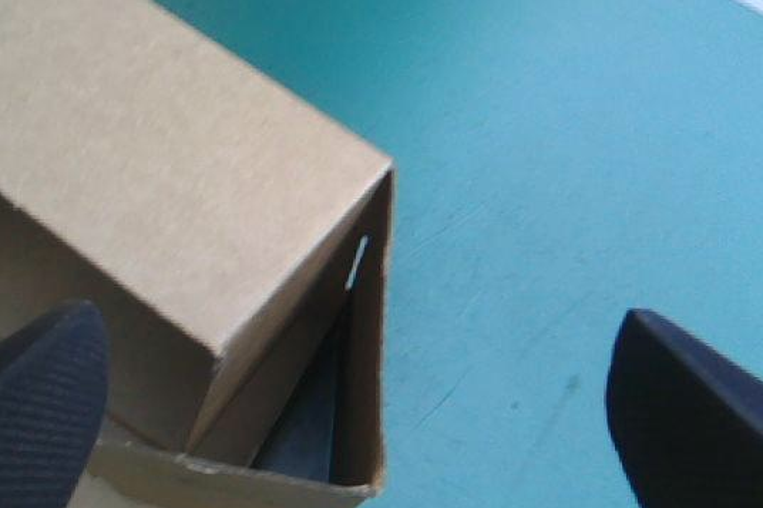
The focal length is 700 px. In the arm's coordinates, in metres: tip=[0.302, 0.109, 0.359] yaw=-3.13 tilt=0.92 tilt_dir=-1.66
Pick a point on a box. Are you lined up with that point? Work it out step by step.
Box: pixel (218, 177)
Spot straight below the gripper: (282, 505)
Gap right in the image ≈ -0.036 m
Gap up in the image ≈ 0.089 m
Image right, in the arm's axes = (cos(yaw), sin(yaw)) = (cos(-3.13), sin(-3.13)) = (-1.000, -0.012)
Image up, in the arm's axes = (-sin(yaw), cos(yaw)) = (0.012, -1.000)
Move = gap right · image right + gap up · image up = -0.036 · (-1.000, -0.012) + 0.089 · (0.012, -1.000) = (0.037, -0.089) m
Goal = tip + move = (0.302, 0.109) + (0.037, -0.089) = (0.339, 0.020) m
Length of the move = √(0.037² + (-0.089)²) = 0.096 m
Lined up (within 0.02 m)? 0.096 ≥ 0.02, so no
